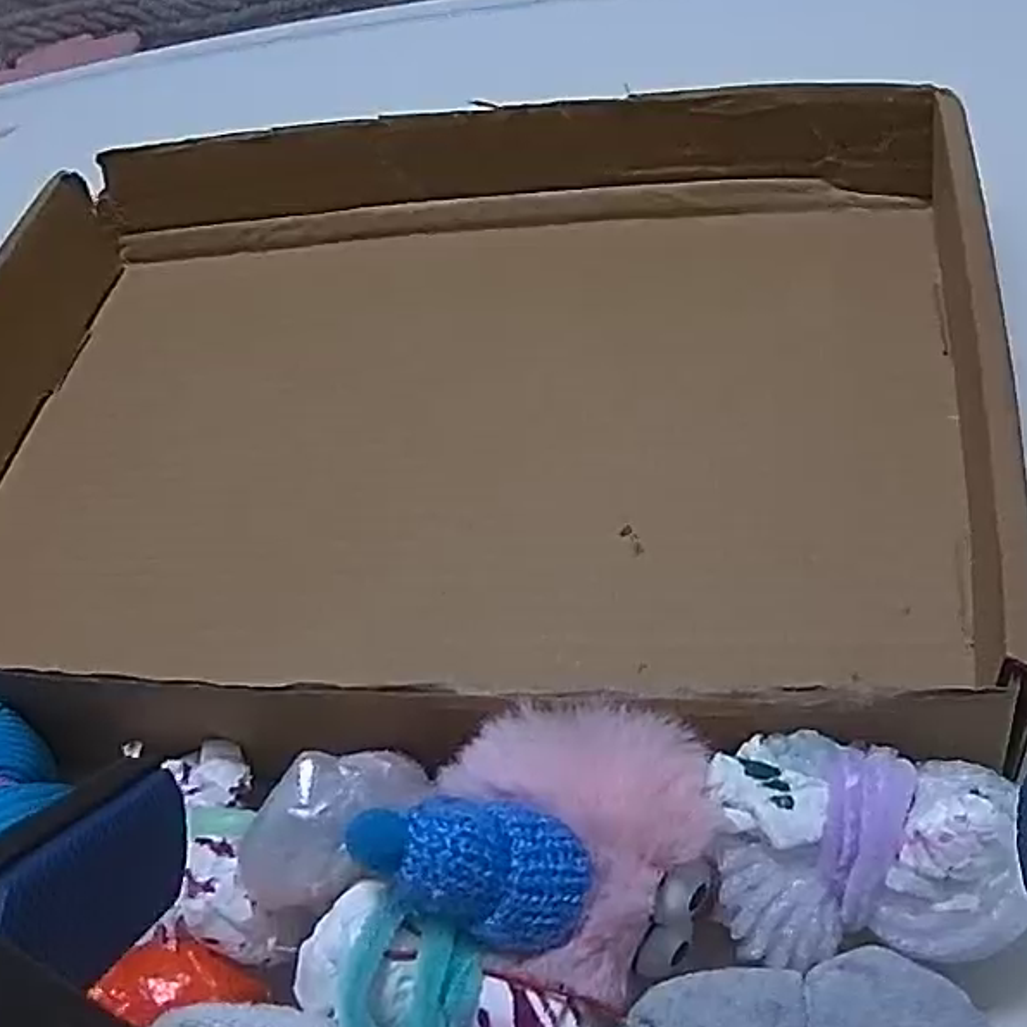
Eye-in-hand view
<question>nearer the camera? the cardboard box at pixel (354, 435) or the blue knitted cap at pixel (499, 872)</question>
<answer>The blue knitted cap.</answer>
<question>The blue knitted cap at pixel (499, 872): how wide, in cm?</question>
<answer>2.4 centimetres.</answer>
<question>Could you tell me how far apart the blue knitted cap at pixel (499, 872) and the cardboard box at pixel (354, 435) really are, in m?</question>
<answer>0.183 metres.</answer>
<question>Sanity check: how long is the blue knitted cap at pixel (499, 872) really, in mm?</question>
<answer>44 millimetres.</answer>
